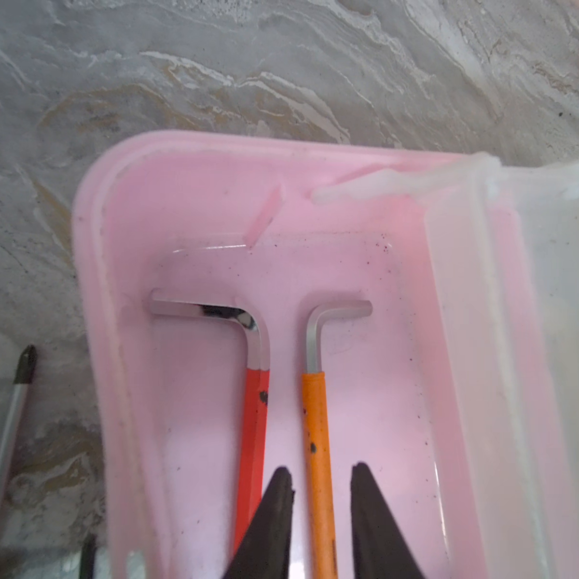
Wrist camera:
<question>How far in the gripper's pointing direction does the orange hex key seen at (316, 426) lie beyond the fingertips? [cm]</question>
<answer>4.8</answer>
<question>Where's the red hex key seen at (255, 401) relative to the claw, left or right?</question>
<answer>left</answer>
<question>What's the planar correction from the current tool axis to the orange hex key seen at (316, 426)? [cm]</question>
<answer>left 0.1, down 2.8</answer>
